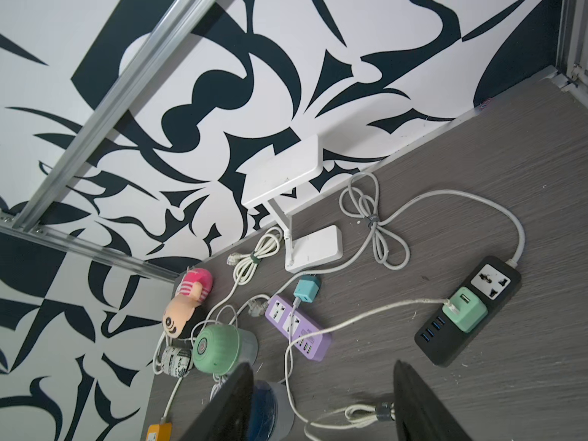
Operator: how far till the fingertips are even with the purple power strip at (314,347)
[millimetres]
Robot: About 258mm.
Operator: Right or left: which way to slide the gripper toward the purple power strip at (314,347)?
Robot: Left for the purple power strip at (314,347).
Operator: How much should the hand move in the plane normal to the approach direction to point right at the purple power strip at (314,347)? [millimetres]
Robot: Go 26mm left and 294mm down.
